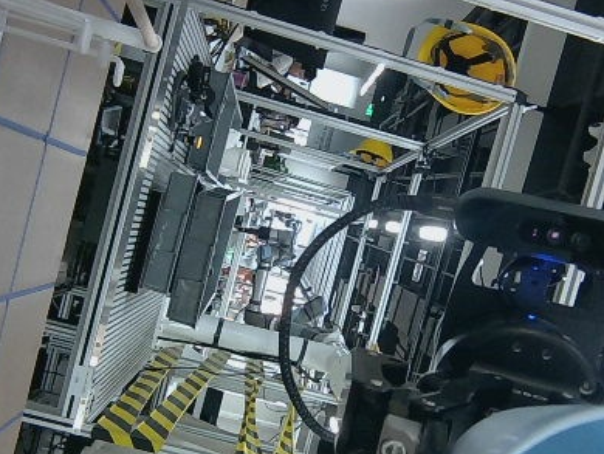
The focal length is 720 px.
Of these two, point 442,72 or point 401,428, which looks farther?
point 442,72

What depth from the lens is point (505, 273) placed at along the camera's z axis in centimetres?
31.6

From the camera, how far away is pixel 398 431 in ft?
0.74

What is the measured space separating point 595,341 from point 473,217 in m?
0.07

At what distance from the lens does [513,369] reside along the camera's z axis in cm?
27.8

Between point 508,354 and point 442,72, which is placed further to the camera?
point 442,72

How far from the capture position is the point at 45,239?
1167 millimetres

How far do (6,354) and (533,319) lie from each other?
1.01 m

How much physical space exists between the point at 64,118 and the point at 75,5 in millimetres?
177

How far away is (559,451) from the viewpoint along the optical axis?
0.17m

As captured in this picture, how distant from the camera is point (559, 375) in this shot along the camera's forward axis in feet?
0.92

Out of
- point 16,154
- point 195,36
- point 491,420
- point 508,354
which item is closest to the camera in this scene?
point 491,420

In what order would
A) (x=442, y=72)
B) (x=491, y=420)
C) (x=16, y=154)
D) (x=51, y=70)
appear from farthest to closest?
(x=442, y=72) > (x=51, y=70) > (x=16, y=154) > (x=491, y=420)

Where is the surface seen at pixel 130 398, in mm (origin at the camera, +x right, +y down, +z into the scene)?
(-534, 537, 2214)

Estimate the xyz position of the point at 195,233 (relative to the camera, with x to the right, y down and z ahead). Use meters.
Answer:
(-0.315, 0.019, 2.143)

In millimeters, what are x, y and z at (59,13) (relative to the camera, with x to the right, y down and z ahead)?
(-216, -190, 663)

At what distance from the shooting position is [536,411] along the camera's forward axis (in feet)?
0.64

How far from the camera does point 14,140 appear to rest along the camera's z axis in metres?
0.95

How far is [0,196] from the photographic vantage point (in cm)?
94.2

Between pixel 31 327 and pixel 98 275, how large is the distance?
1.964ft

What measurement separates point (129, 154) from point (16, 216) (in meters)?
0.80

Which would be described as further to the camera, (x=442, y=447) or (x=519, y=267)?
(x=519, y=267)

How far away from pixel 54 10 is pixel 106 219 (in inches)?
46.83
